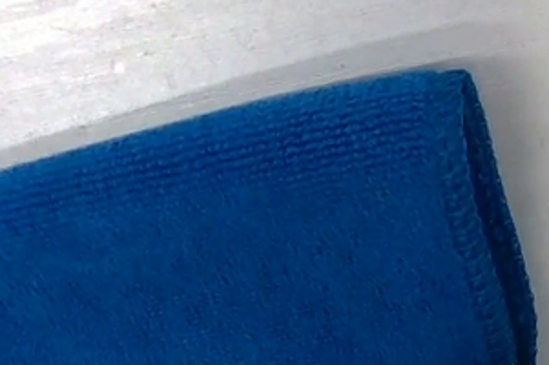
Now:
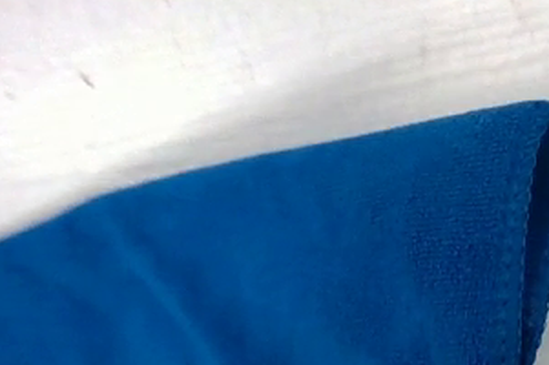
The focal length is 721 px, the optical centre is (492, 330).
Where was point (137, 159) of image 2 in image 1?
out of view
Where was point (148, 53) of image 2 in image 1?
out of view
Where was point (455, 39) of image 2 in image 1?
out of view
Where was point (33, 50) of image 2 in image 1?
out of view
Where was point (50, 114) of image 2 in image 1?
out of view
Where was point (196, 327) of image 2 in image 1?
out of view
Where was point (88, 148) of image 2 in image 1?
out of view
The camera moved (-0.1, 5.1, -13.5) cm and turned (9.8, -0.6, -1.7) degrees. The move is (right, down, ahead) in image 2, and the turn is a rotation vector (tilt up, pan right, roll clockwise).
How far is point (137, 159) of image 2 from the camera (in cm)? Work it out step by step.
Match in image 1: out of view, so can't triangulate
Depth ≈ 26.7 cm
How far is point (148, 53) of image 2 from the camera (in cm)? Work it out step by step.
Match in image 1: out of view, so can't triangulate
Depth ≈ 25.5 cm
